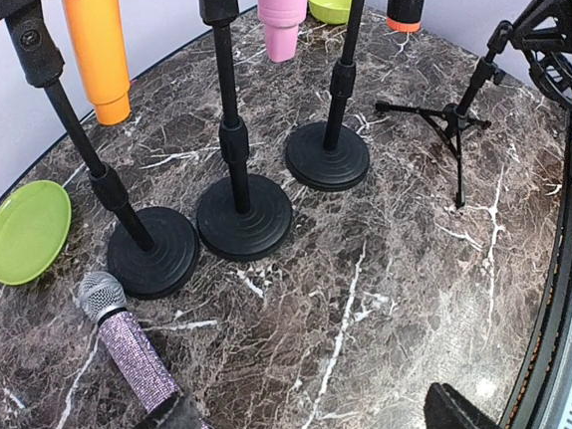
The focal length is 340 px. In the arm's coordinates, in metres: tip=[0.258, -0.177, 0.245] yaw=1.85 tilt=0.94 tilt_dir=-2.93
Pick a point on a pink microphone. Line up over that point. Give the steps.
Pink microphone: pixel (281, 3)
Spot straight below the gripper: (289, 406)
Error right in the picture: about -0.017 m
Error up in the picture: about 0.209 m
Picture right, in the arm's axes = (cos(yaw), sin(yaw)) = (cos(1.85), sin(1.85)) = (-0.276, 0.961)
Picture up, in the arm's axes = (-sin(yaw), cos(yaw)) = (-0.961, -0.276)
Move = error right * picture right + error up * picture up = -0.017 * (-0.276, 0.961) + 0.209 * (-0.961, -0.276) = (-0.196, -0.074) m
Goal = tip + move = (0.258, -0.177) + (-0.196, -0.074) = (0.062, -0.251) m
Length of the move = sqrt((-0.196)^2 + (-0.074)^2) = 0.210 m
Lined up already (within 0.02 m)? 0.210 >= 0.02, so no
